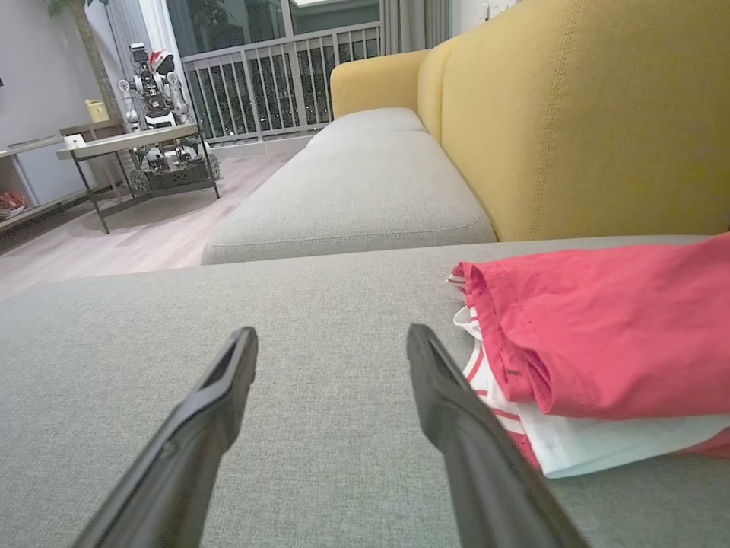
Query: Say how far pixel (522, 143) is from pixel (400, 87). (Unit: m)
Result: They're about 1.97m apart.
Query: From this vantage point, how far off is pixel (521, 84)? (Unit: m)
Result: That's 0.58m.
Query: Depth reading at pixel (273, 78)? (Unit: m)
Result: Close to 3.40m.
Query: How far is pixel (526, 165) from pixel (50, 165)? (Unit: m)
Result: They're about 2.67m apart.
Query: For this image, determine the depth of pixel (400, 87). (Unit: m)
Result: Maybe 2.32m.
